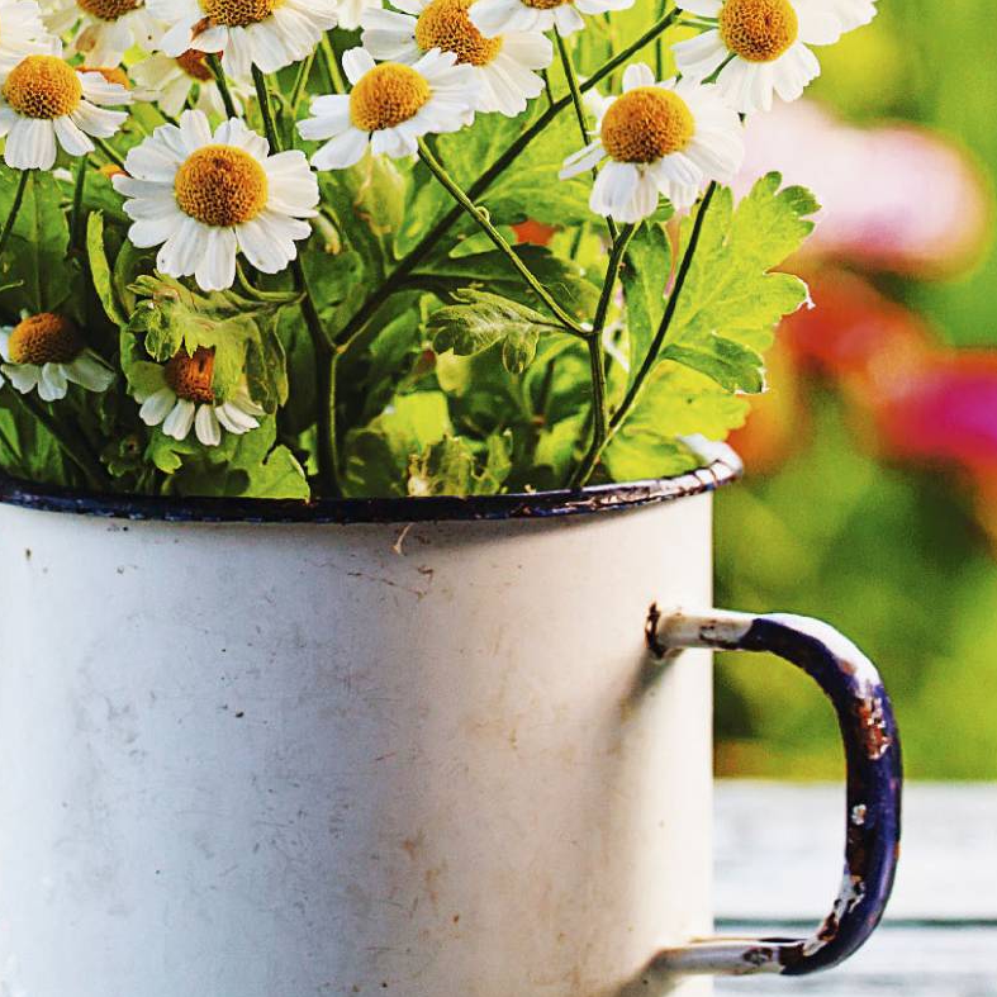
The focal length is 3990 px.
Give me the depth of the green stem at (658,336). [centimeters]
45.9 cm
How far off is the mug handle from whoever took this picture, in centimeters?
46.9 cm
